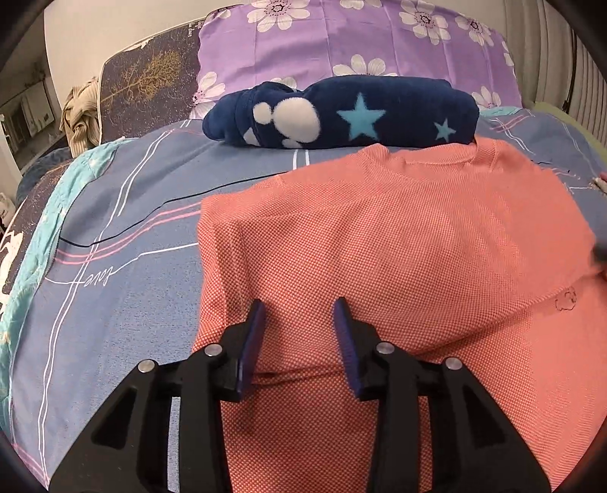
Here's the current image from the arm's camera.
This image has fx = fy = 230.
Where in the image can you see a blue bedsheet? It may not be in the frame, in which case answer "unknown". (132, 246)
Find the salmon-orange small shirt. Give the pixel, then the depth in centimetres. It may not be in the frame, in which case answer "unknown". (398, 235), 13.6 cm
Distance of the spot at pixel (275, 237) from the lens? approx. 14.3 cm
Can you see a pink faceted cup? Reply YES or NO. NO
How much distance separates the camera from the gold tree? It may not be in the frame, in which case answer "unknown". approx. 58.8 cm
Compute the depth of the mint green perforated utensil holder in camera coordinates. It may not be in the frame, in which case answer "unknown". unknown
